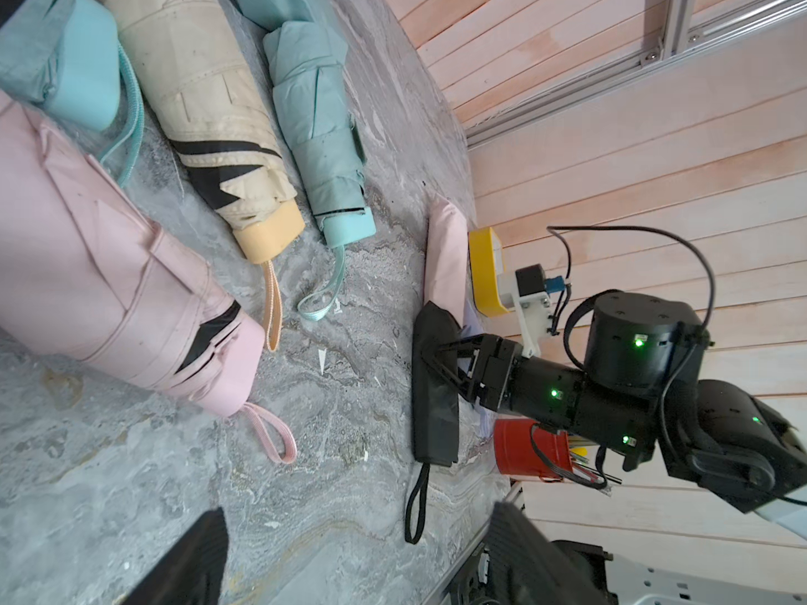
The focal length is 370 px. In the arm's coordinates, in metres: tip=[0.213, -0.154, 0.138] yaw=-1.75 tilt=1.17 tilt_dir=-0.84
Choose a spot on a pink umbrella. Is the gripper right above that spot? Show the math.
Pink umbrella: pixel (39, 242)
Where the gripper would land: (120, 494)
Error right in the picture ≈ -0.059 m
Error up in the picture ≈ 0.075 m
Picture right, in the arm's axes = (cos(yaw), sin(yaw)) = (cos(-1.75), sin(-1.75)) = (-0.178, -0.984)
Picture up, in the arm's axes = (-sin(yaw), cos(yaw)) = (0.984, -0.178)
Move = error right × picture right + error up × picture up = -0.059 × (-0.178, -0.984) + 0.075 × (0.984, -0.178) = (0.084, 0.045) m
Goal = tip + move = (0.213, -0.154) + (0.084, 0.045) = (0.297, -0.109) m
Length of the move = √(0.084² + 0.045²) = 0.095 m
Lined up (within 0.02 m)? 0.095 ≥ 0.02, so no
